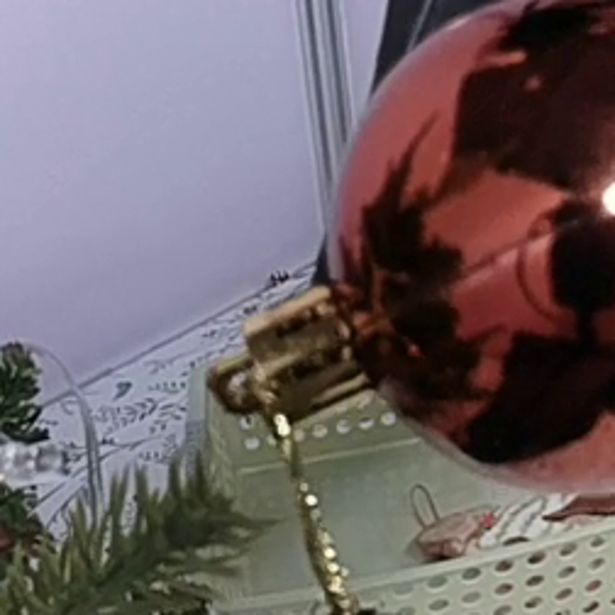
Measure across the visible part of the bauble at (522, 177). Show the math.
True span ≈ 4.4 cm
Opposite edges: (500, 1), (563, 492)
Apparent span = √((563 - 500)² + (492 - 1)²) = 495 px
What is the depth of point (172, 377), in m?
0.647
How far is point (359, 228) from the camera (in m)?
0.074
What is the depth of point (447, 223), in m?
0.067
